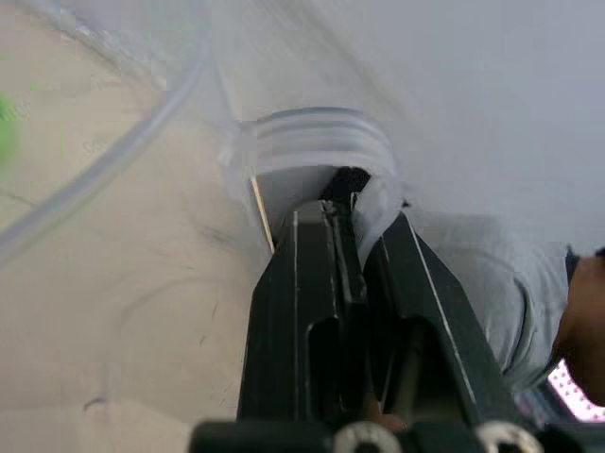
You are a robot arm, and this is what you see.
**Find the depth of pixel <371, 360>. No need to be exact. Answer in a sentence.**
The range from the camera to pixel <371, 360> is 6 centimetres.

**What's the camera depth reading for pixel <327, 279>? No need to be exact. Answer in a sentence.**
The camera is separated from pixel <327, 279> by 6 centimetres.

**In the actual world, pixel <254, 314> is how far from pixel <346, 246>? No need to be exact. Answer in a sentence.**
A straight line from pixel <254, 314> to pixel <346, 246> would be 2 centimetres long.

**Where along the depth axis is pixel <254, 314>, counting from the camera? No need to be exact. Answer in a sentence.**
Looking through the camera, pixel <254, 314> is about 6 centimetres away.

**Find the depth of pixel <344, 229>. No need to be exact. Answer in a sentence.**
The depth of pixel <344, 229> is 7 centimetres.

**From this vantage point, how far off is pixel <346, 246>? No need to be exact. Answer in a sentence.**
Seen from the camera, pixel <346, 246> lies at a depth of 7 centimetres.

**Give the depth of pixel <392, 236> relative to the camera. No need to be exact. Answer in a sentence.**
From the viewpoint of this photo, pixel <392, 236> is 7 centimetres away.

